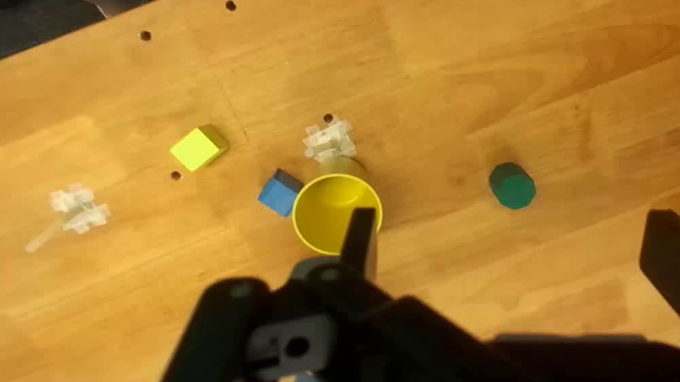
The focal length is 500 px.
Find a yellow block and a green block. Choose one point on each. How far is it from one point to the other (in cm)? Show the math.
Yellow block: at (197, 148), depth ≈ 45.4 cm
Green block: at (512, 186), depth ≈ 49.0 cm
Difference in the image plane ≈ 29.7 cm
Depth difference = 49.0 - 45.4 = 3.6 cm
Straight-line distance = √(difference in the image plane² + depth difference²) = √(29.7² + 3.6²) = 29.9 cm
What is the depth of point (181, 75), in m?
0.46
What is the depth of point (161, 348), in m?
0.55
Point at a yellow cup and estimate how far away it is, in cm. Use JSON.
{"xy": [324, 217], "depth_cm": 48.7}
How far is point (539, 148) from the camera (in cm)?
52.2
